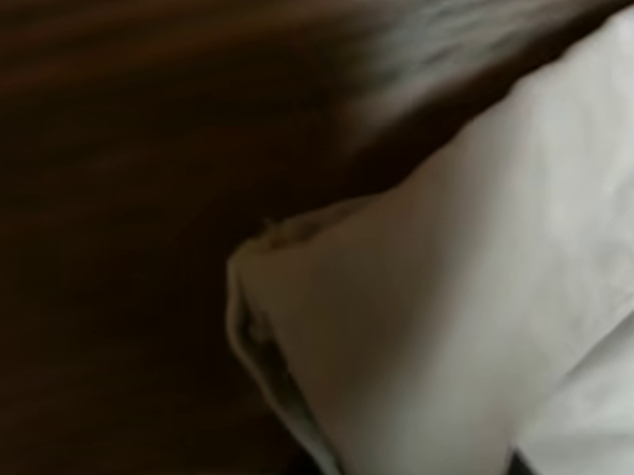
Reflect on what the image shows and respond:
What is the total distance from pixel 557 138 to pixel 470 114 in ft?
0.044

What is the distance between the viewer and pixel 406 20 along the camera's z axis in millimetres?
83

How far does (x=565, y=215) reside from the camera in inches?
3.52

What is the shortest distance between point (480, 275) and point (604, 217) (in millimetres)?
21

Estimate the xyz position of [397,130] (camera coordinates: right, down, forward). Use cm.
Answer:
(1.1, -1.5, 8.6)

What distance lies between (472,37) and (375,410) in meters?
0.053

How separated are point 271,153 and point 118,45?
0.023 metres

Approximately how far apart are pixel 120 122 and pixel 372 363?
4.7 centimetres

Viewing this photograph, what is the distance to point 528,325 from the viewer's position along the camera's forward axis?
3.63 inches

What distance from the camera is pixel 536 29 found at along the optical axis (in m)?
0.083

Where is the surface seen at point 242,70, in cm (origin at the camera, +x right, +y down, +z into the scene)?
(-0.9, -2.2, 8.4)

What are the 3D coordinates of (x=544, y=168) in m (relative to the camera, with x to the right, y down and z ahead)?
(0.033, -0.010, 0.088)

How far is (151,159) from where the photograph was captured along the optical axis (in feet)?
0.285

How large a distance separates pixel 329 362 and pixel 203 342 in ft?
0.060

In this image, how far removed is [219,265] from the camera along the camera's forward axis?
0.091 metres

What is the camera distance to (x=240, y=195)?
8.8 centimetres

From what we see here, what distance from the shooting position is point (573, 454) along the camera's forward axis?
9.8 centimetres

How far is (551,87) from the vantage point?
0.278ft
